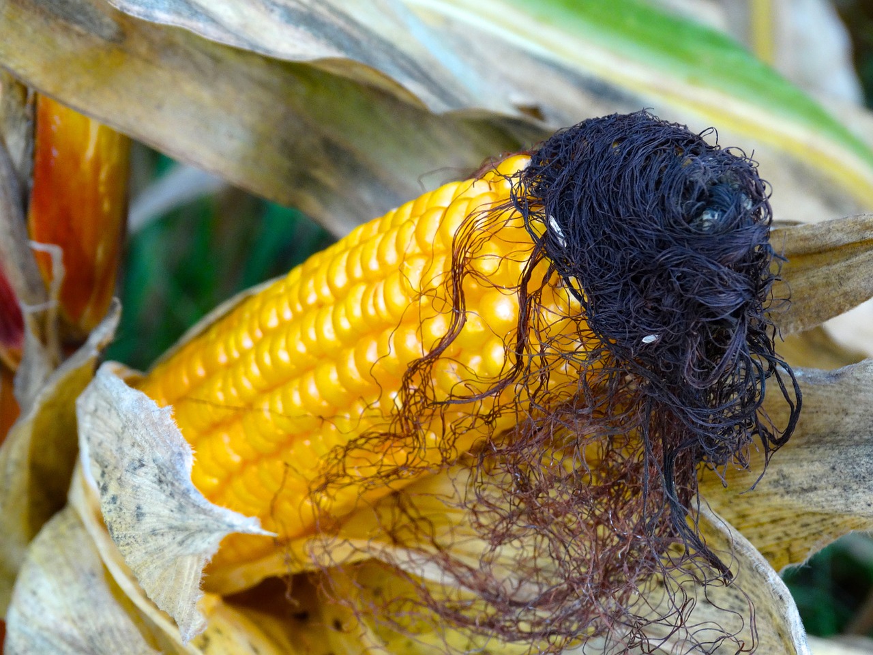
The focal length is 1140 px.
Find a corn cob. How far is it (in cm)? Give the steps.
Location: (349, 355)
Endpoints: (192, 474), (524, 226)
Size in pixels = √((524 − 192)² + (474 − 226)²) = 414 px
Physical size ≈ 9.8 cm
Depth = focal length × physical size ÷ size in pixels = 1140 × 9.8 ÷ 414 = 27.0 cm
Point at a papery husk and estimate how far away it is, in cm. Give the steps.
Location: (153, 496)
Endpoints: (98, 370), (205, 627)
Size in pixels = √((205 − 98)² + (627 − 370)²) = 278 px
Physical size ≈ 6.3 cm
Depth = focal length × physical size ÷ size in pixels = 1140 × 6.3 ÷ 278 = 25.8 cm
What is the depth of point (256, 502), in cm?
29.3
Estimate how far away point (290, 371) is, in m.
0.28
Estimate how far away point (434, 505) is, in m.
0.29
